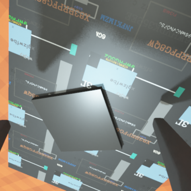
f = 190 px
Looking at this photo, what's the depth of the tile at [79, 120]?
It's about 157 mm away.
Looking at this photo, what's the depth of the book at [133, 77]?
It's about 127 mm away.
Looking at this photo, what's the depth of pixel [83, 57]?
It's about 129 mm away.
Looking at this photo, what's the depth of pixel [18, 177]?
It's about 291 mm away.
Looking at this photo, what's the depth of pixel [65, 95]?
It's about 146 mm away.
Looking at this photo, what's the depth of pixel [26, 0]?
It's about 118 mm away.
